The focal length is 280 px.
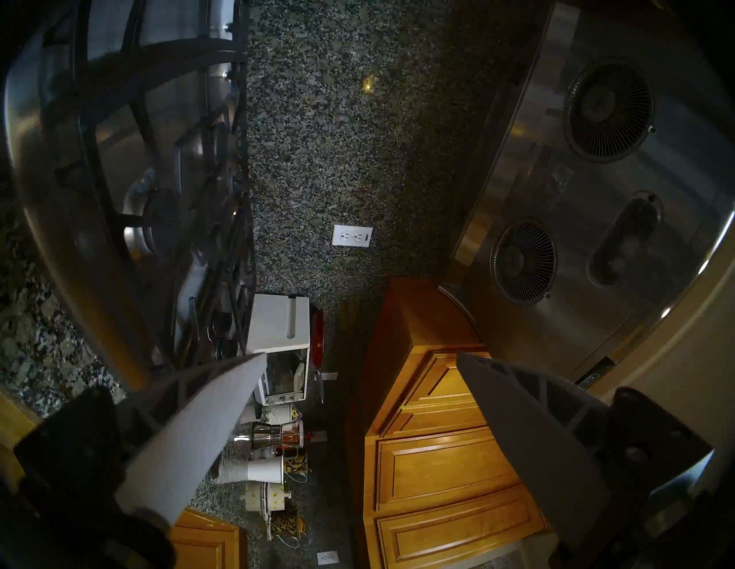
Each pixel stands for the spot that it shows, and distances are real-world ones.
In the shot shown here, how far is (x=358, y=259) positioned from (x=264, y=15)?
0.638 metres

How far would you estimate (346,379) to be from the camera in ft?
4.485

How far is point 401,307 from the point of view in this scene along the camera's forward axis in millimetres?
846

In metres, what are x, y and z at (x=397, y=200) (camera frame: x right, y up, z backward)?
(0.093, 0.224, -0.748)

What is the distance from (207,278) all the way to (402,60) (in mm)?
563

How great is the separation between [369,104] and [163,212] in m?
0.512

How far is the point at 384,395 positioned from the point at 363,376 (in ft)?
0.932

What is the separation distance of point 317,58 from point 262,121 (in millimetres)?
175

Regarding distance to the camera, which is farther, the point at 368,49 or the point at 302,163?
the point at 302,163

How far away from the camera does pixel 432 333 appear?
79.4 cm

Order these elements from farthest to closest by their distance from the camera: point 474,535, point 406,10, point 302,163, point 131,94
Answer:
point 474,535 > point 302,163 > point 406,10 > point 131,94

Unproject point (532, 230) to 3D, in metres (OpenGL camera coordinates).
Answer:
(0.395, 0.122, -0.620)

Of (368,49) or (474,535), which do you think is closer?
(368,49)

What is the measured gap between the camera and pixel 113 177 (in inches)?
5.94

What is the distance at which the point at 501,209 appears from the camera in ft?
2.326

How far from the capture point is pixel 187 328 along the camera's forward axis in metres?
0.308

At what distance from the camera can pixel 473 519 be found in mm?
1260

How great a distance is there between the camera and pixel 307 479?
147.5 cm

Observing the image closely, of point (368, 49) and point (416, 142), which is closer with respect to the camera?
point (368, 49)

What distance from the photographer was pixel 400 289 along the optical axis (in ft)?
2.975

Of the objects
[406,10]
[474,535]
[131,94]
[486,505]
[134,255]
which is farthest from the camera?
[486,505]

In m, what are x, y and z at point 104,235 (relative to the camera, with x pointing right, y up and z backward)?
(-0.161, 0.029, -0.149)

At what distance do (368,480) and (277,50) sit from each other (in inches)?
62.38
